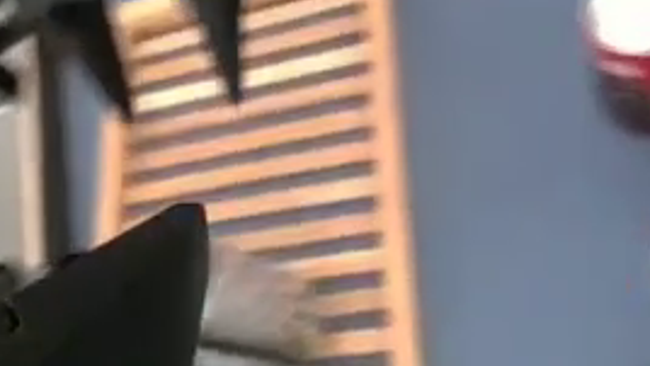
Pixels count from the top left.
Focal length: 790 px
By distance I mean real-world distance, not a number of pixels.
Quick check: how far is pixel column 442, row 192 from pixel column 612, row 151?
Around 11.9 cm.
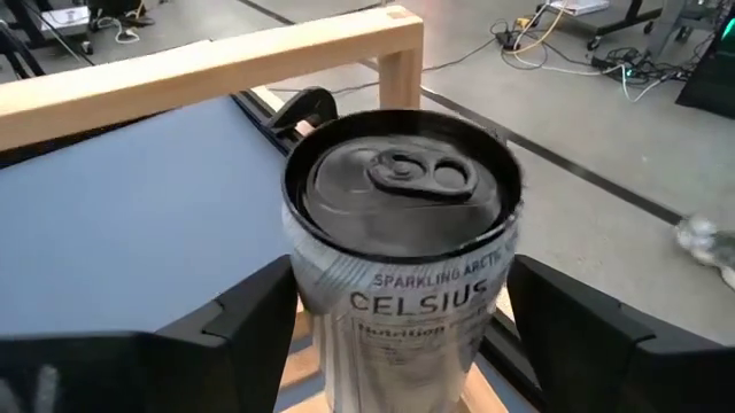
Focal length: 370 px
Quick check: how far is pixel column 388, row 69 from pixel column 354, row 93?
Around 195.4 cm.
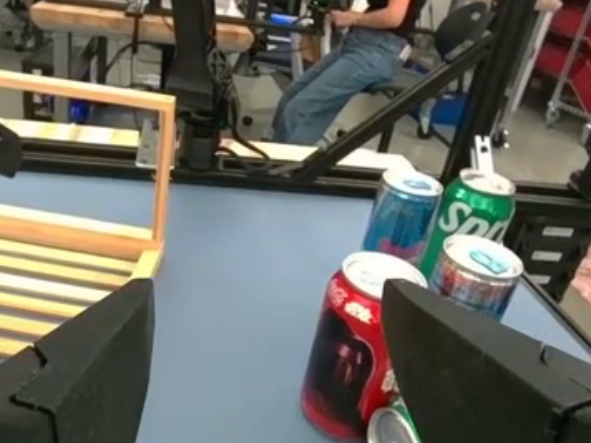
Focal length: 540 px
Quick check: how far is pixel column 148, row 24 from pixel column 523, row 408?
Around 177.1 cm.
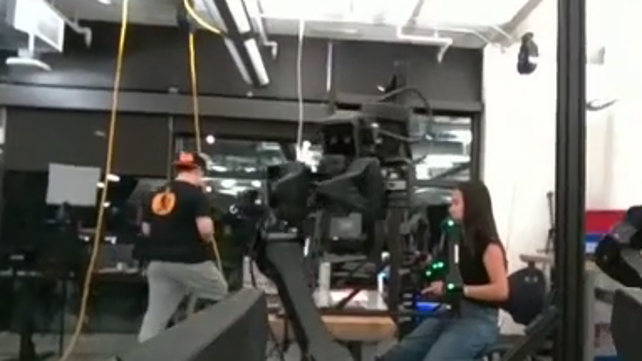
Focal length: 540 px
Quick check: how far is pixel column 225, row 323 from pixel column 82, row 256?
Around 357.5 cm.
